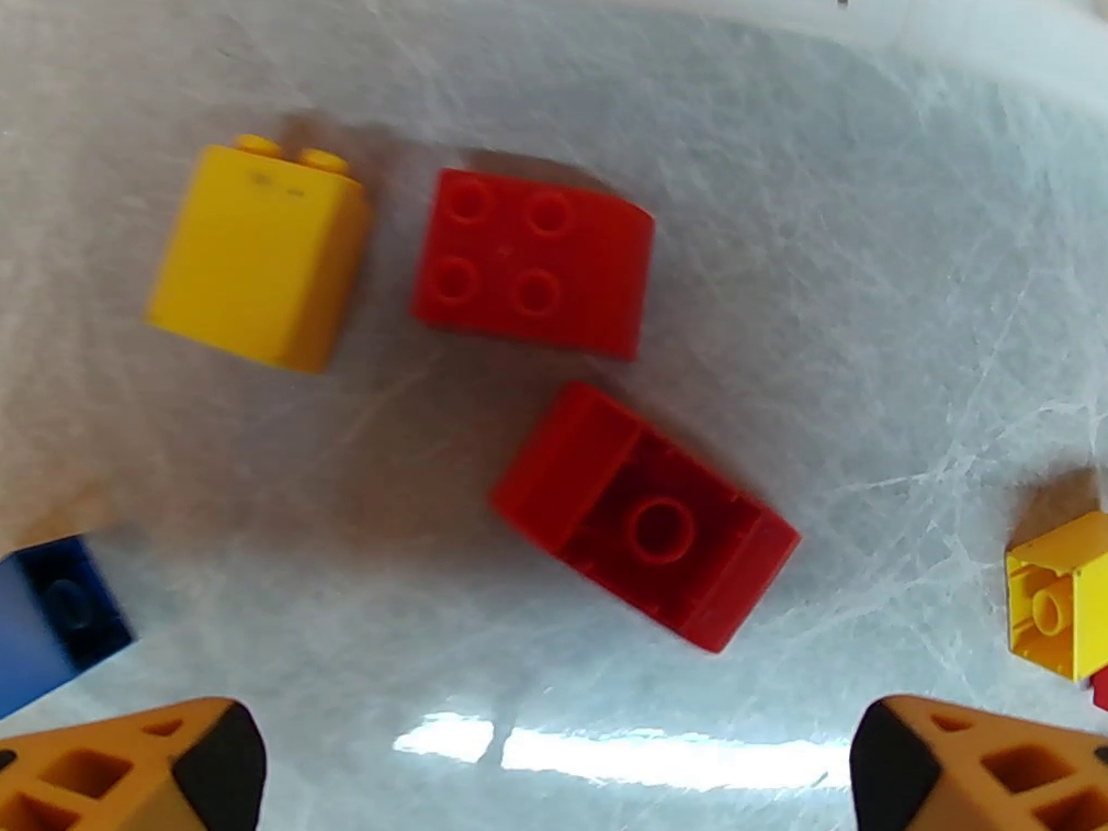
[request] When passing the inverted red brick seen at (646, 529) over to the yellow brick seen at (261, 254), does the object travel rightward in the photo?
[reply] no
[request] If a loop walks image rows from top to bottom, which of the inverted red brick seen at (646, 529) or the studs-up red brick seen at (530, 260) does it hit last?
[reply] the inverted red brick
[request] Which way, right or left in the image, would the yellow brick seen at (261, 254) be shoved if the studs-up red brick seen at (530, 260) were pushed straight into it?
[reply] left
